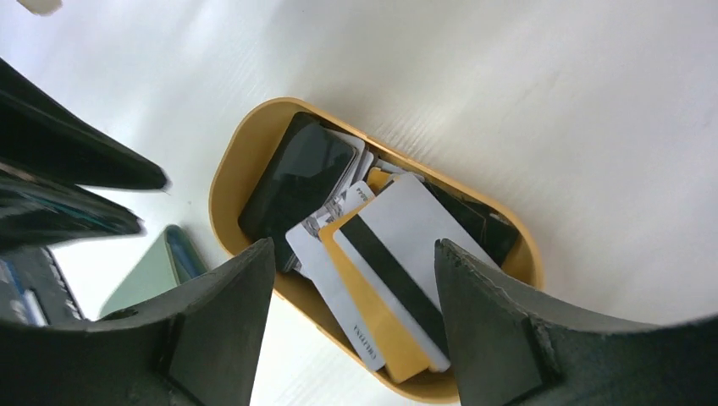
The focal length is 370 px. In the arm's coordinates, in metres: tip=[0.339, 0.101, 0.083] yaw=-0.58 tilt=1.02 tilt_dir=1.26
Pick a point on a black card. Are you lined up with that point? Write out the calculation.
Black card: at (310, 161)
Going straight down, the gripper lands at: (386, 242)
Gap right in the image ≈ -0.049 m
Gap up in the image ≈ 0.047 m
Image right, in the arm's axes = (cos(yaw), sin(yaw)) = (cos(-0.58), sin(-0.58)) = (0.836, -0.548)
Image up, in the arm's axes = (-sin(yaw), cos(yaw)) = (0.548, 0.836)
Move = gap right × image right + gap up × image up = -0.049 × (0.836, -0.548) + 0.047 × (0.548, 0.836) = (-0.015, 0.066) m
Goal = tip + move = (0.339, 0.101) + (-0.015, 0.066) = (0.324, 0.167) m
Distance to move = √((-0.015)² + 0.066²) = 0.068 m
Lined up (within 0.02 m)? 0.068 ≥ 0.02, so no
